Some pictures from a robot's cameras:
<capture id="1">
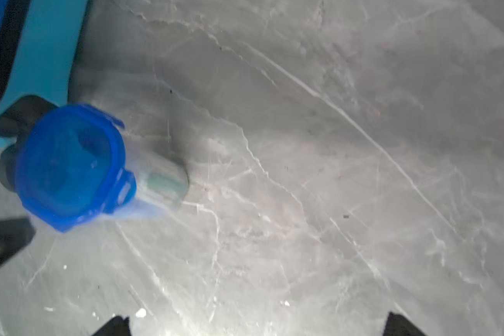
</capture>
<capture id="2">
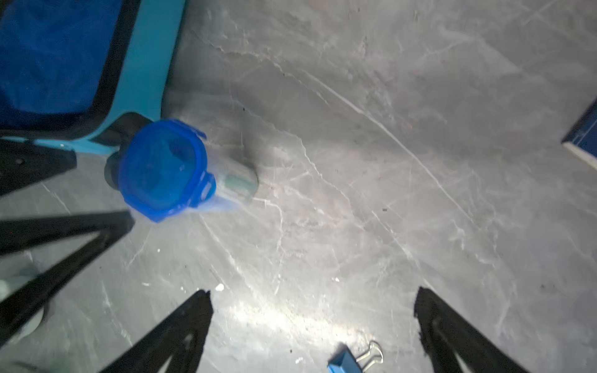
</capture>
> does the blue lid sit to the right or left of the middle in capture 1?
Left
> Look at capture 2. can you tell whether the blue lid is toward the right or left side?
Left
